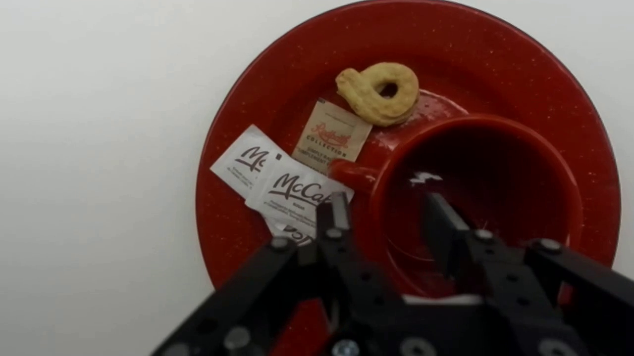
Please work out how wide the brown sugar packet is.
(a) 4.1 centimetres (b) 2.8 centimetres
(a)
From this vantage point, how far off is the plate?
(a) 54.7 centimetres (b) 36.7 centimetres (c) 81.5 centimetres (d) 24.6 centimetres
(d)
